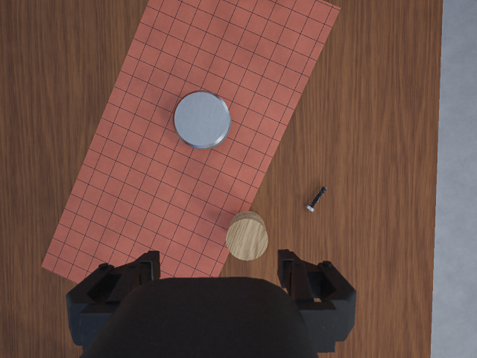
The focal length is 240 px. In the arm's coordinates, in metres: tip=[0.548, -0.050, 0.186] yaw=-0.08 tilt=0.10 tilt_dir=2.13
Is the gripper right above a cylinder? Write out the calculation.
Cylinder: at (247, 236)
Spot straight below the gripper: (237, 203)
Gap right in the image ≈ 0.016 m
Gap up in the image ≈ -0.036 m
Image right, in the arm's axes = (cos(yaw), sin(yaw)) = (cos(-0.08), sin(-0.08)) = (0.997, -0.080)
Image up, in the arm's axes = (-sin(yaw), cos(yaw)) = (0.080, 0.997)
Move = gap right · image right + gap up · image up = 0.016 · (0.997, -0.080) + (-0.036) · (0.080, 0.997) = (0.013, -0.037) m
Target = tip + move = (0.548, -0.050) + (0.013, -0.037) = (0.561, -0.087) m
Length of the move = √(0.013² + (-0.037)²) = 0.039 m
Lined up (within 0.02 m)? 0.039 ≥ 0.02, so no
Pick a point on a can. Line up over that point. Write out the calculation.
Can: at (202, 120)
Spot straight below the gripper: (237, 203)
Gap right in the image ≈ -0.049 m
Gap up in the image ≈ 0.126 m
Image right, in the arm's axes = (cos(yaw), sin(yaw)) = (cos(-0.08), sin(-0.08)) = (0.997, -0.080)
Image up, in the arm's axes = (-sin(yaw), cos(yaw)) = (0.080, 0.997)
Move = gap right · image right + gap up · image up = -0.049 · (0.997, -0.080) + 0.126 · (0.080, 0.997) = (-0.039, 0.130) m
Target = tip + move = (0.548, -0.050) + (-0.039, 0.130) = (0.509, 0.080) m
Length of the move = √((-0.039)² + 0.130²) = 0.136 m
Lined up before moving (within 0.02 m)? 0.136 ≥ 0.02, so no
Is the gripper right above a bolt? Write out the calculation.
Bolt: at (316, 199)
Spot straight below the gripper: (237, 203)
Gap right in the image ≈ 0.123 m
Gap up in the image ≈ 0.008 m
Image right, in the arm's axes = (cos(yaw), sin(yaw)) = (cos(-0.08), sin(-0.08)) = (0.997, -0.080)
Image up, in the arm's axes = (-sin(yaw), cos(yaw)) = (0.080, 0.997)
Move = gap right · image right + gap up · image up = 0.123 · (0.997, -0.080) + 0.008 · (0.080, 0.997) = (0.123, -0.002) m
Target = tip + move = (0.548, -0.050) + (0.123, -0.002) = (0.671, -0.052) m
Length of the move = √(0.123² + (-0.002)²) = 0.123 m
Lined up (within 0.02 m)? 0.123 ≥ 0.02, so no
